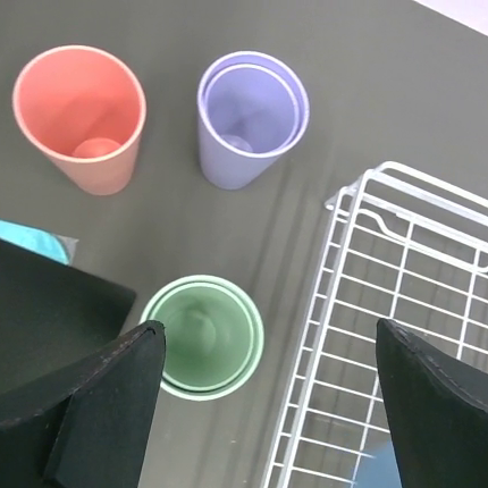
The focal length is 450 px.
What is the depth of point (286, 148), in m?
0.343
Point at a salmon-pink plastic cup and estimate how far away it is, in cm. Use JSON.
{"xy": [80, 101], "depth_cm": 37.0}
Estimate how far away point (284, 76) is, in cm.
35.5
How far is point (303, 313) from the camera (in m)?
0.464
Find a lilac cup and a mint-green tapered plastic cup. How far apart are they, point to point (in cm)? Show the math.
Lilac cup: pixel (253, 107), depth ≈ 39.9 cm
Mint-green tapered plastic cup: pixel (205, 348), depth ≈ 43.6 cm
Offset in the image plane ≈ 22.9 cm
Depth offset = 43.6 − 39.9 = 3.7 cm
Distance = √(offset in the image plane² + depth offset²) = √(22.9² + 3.7²) = 23.2 cm
